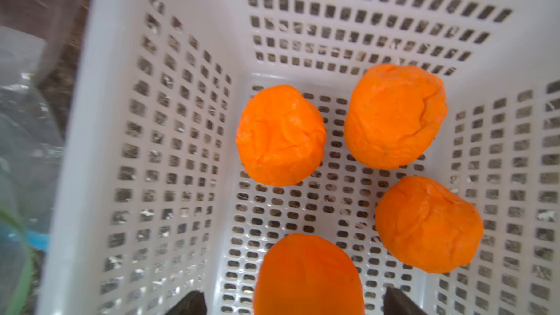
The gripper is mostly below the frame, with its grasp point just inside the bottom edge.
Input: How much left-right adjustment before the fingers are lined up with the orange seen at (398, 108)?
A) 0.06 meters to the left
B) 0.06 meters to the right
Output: B
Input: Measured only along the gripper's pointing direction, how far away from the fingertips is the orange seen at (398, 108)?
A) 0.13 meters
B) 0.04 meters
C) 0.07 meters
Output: C
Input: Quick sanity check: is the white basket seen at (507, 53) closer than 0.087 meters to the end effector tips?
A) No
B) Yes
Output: A
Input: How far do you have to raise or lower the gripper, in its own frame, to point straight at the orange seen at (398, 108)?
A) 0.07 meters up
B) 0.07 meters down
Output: A
